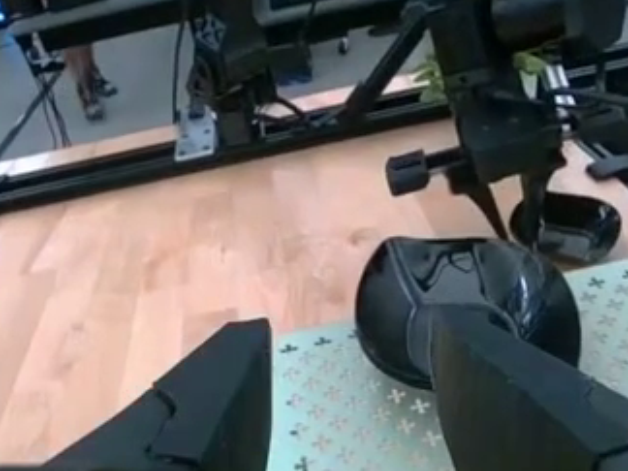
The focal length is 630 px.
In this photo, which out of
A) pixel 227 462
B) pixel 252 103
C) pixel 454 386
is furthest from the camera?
pixel 252 103

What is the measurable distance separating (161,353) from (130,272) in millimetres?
136

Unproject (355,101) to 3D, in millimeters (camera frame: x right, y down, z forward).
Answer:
(51, -165, 774)

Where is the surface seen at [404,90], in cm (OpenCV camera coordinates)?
(11.7, -19.1, 82.5)

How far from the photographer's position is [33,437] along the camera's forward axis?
1.500 feet

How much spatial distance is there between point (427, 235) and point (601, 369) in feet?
1.11

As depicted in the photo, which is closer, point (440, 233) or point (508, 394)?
point (508, 394)

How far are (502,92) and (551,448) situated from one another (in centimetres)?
41.0

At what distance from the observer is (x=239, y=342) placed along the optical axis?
90mm

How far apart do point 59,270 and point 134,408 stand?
0.62 metres

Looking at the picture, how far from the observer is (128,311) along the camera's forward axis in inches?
22.30

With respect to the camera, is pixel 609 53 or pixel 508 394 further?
pixel 609 53

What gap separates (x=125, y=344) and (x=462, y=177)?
1.020ft

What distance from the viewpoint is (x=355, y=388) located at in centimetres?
26.6

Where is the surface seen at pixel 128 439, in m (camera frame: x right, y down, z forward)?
(-0.019, 0.020, 0.063)

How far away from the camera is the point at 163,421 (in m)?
0.07

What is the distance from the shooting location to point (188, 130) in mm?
844

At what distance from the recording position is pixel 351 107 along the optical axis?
777 millimetres

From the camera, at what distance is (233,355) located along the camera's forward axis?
85 mm

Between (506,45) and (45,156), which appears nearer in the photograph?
(506,45)

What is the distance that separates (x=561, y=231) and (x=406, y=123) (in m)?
0.31

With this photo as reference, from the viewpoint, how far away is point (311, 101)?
0.87 meters

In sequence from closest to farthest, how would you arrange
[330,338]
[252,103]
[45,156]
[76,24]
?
[330,338]
[252,103]
[45,156]
[76,24]
